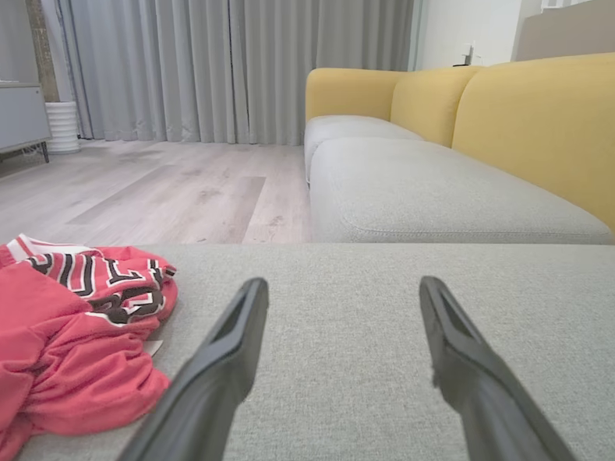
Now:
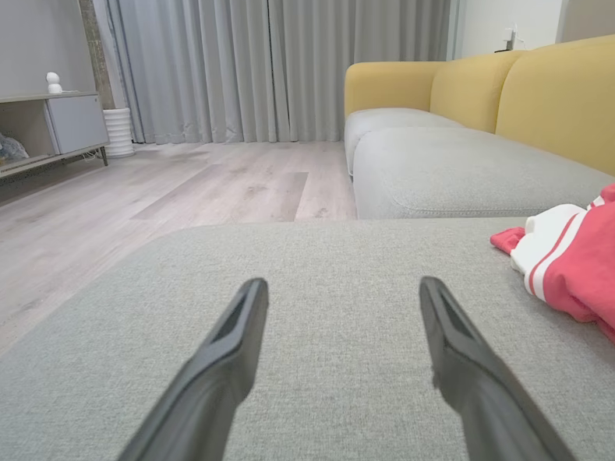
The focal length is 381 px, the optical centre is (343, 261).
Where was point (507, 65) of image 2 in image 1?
[464, 79]
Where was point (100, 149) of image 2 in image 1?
[41, 144]
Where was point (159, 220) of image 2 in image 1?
[100, 225]
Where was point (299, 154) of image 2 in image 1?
[258, 157]
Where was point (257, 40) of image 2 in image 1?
[217, 38]
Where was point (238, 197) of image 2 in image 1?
[190, 201]
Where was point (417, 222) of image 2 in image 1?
[360, 250]
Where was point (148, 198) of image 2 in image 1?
[90, 200]
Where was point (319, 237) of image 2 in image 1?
[248, 269]
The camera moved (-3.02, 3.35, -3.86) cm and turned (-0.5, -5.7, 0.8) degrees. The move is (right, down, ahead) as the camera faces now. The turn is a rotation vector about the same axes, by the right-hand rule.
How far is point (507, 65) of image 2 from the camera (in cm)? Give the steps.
Match in image 1: (464, 79)
Lens distortion: small
Without the rotation = (464, 79) rotated by (0.5, 5.7, -0.8) degrees = (505, 66)
Parallax in x = 505 - 507 = -2 px, too small to triangulate
Depth ~ 158.6 cm
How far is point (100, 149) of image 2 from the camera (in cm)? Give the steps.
Match in image 1: (41, 144)
Lens distortion: too large to triangulate
Depth ~ 275.6 cm
